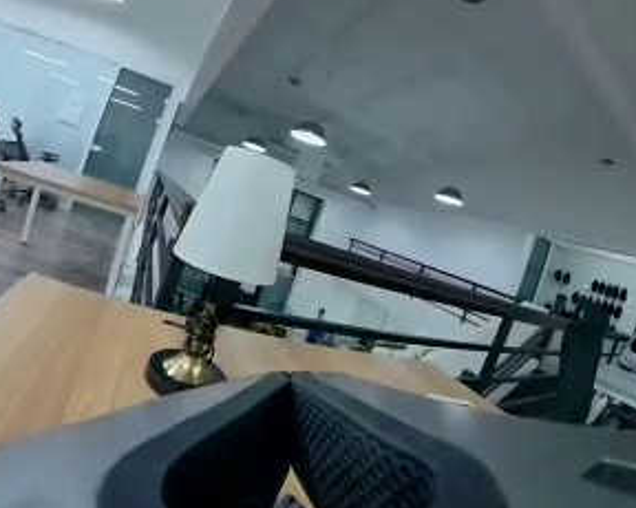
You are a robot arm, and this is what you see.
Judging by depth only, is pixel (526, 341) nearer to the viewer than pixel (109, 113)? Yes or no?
No
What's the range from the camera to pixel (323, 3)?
297 cm
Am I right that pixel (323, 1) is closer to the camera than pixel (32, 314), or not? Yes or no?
No
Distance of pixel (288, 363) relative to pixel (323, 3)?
365 cm
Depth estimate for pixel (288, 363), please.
74 cm
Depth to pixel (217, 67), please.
265 cm
